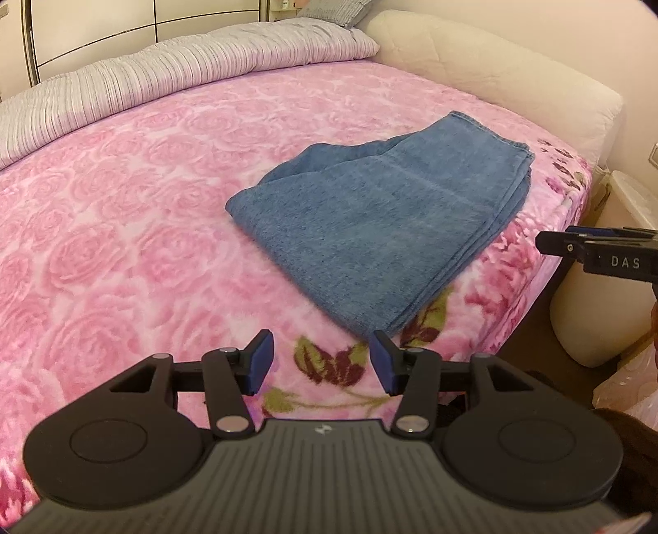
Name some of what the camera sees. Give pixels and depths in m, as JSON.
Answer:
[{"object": "pink rose blanket", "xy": [123, 205], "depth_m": 0.353}]

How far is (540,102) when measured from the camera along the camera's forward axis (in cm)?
68.9

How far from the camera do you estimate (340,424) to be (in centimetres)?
6.1

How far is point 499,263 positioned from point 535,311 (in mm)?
825

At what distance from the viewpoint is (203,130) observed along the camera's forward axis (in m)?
0.530

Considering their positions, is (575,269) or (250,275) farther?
(575,269)

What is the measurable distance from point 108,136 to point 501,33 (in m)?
1.310

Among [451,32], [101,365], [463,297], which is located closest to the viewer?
[101,365]

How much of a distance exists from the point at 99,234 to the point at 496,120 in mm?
920

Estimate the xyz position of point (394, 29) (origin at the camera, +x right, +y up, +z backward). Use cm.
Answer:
(28.8, 94.2, -96.2)

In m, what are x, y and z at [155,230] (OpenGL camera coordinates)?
(-0.195, 0.036, -0.317)

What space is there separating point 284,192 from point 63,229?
32.5 centimetres

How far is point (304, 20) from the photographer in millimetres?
1005

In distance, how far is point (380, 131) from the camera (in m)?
0.554

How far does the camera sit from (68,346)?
0.642ft

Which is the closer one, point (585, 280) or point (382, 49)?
point (585, 280)

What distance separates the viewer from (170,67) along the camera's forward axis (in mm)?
672

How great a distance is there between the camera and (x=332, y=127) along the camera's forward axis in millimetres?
552
